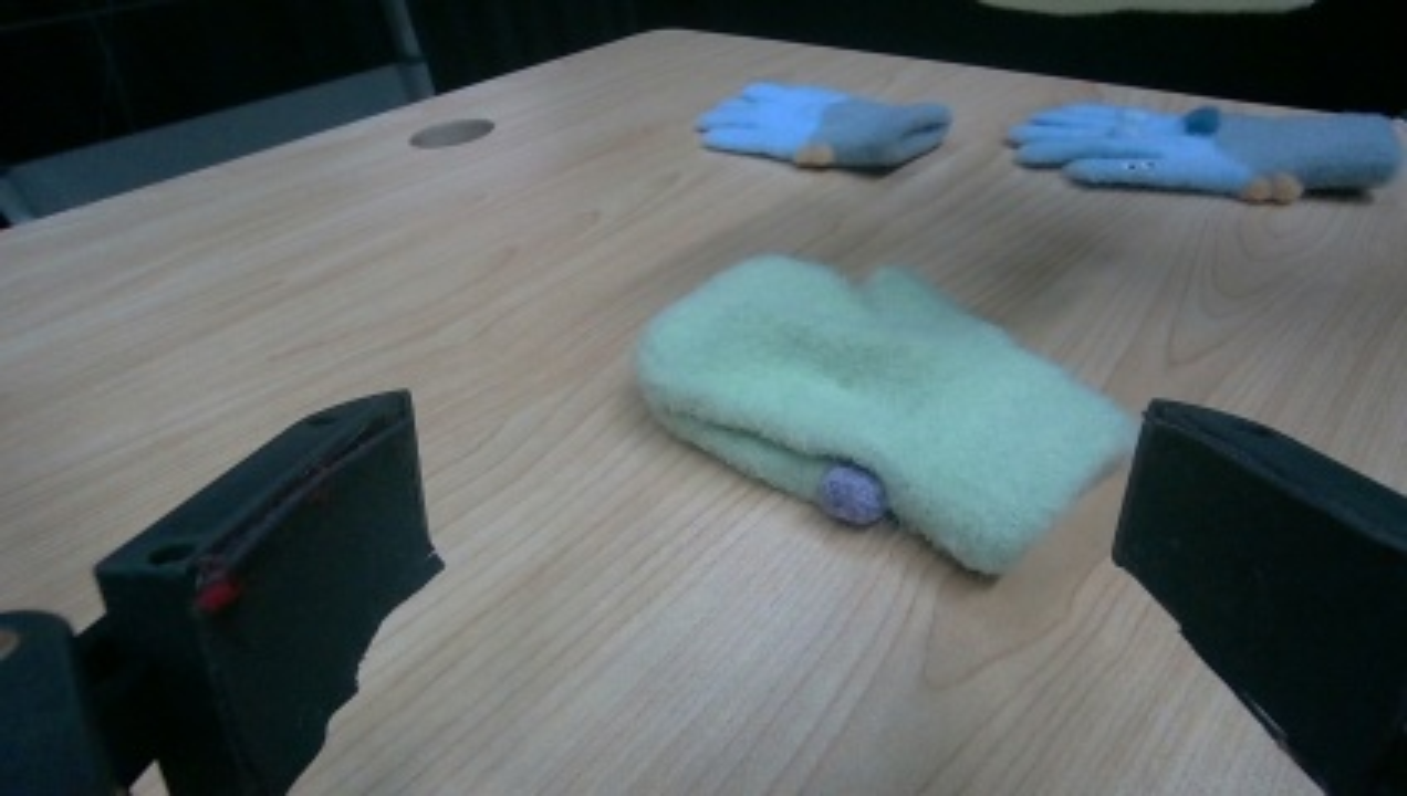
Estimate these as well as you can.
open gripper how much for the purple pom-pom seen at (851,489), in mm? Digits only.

14

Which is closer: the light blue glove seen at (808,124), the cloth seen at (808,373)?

cloth

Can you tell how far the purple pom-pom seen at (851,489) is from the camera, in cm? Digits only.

16.0

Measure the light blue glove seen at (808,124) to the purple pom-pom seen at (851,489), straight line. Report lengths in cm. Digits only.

24.5

